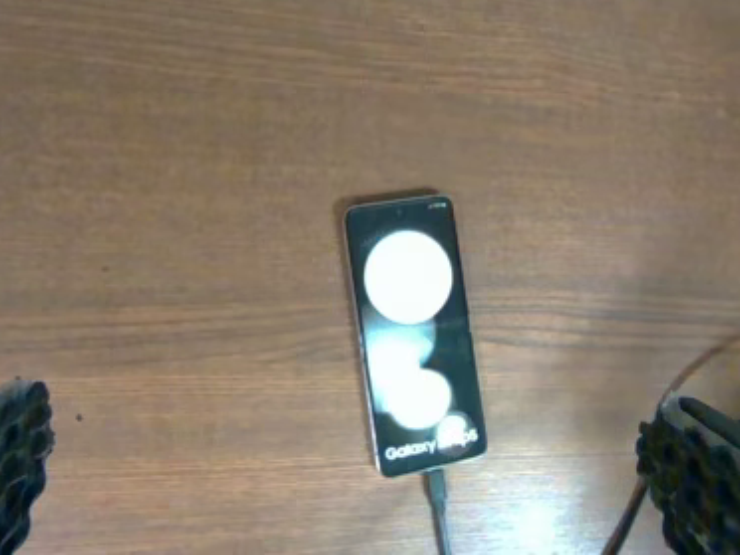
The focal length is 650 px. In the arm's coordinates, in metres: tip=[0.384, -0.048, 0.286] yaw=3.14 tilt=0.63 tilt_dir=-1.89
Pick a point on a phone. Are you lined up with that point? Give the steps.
Phone: at (428, 432)
Spot straight below the gripper: (247, 320)
Gap right in the picture ~ 0.112 m
Gap up in the picture ~ -0.069 m
Picture right, in the arm's axes = (cos(yaw), sin(yaw)) = (cos(3.14), sin(3.14)) = (-1.000, 0.002)
Picture up, in the arm's axes = (-sin(yaw), cos(yaw)) = (-0.002, -1.000)
Move = gap right * picture right + gap up * picture up = 0.112 * (-1.000, 0.002) + (-0.069) * (-0.002, -1.000) = (-0.112, 0.069) m
Goal = tip + move = (0.384, -0.048) + (-0.112, 0.069) = (0.272, 0.021) m
Length of the move = sqrt((-0.112)**2 + 0.069**2) = 0.132 m
Lined up (within 0.02 m)? 0.132 >= 0.02, so no
